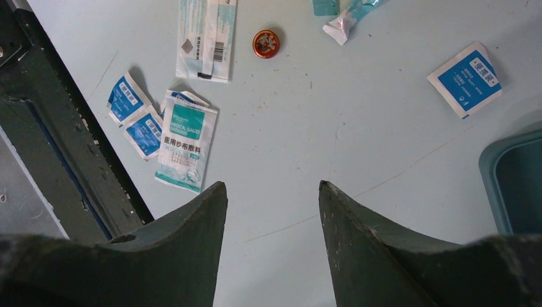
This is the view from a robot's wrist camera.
Bucketing x into two bins where bin 0 is the right half, which does the part of the dark teal tray at (511, 158) fall in, column 1 or column 0?

column 0

If the white pouch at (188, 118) were reflected across the gripper in the camera view, which side of the gripper would it end up on, left or right?

right

If the gripper's shell got scuffed by the white pouch, which side, left or right in the camera's view, would the scuff least likely be on?

right

If the image were cropped to keep only x < width / 2, would the part of the dark teal tray at (511, 158) be cut out?

yes

Would the NumPy slice img[:, img.shape[1] // 2:] include the blue packet at (128, 102)?

no

